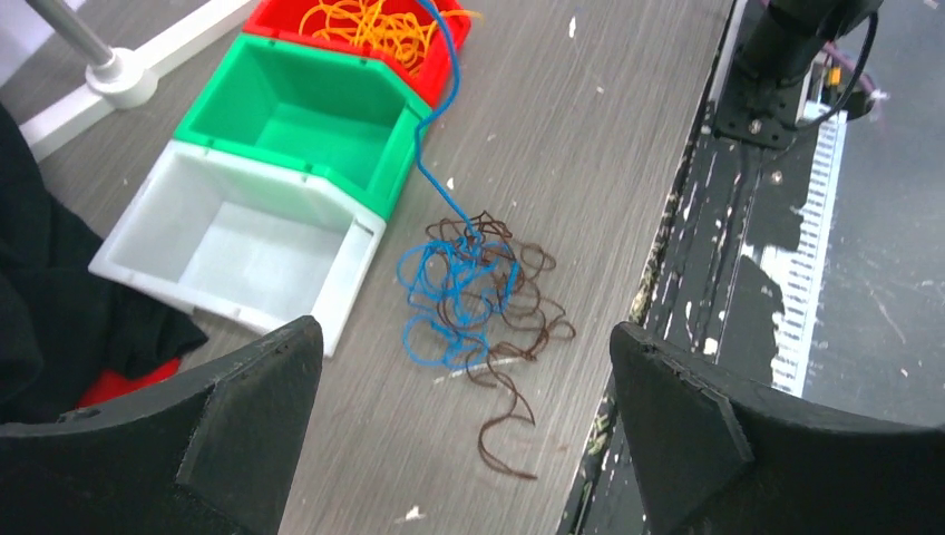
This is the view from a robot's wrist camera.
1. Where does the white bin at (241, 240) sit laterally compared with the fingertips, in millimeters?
208 to the left
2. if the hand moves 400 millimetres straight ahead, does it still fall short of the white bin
No.
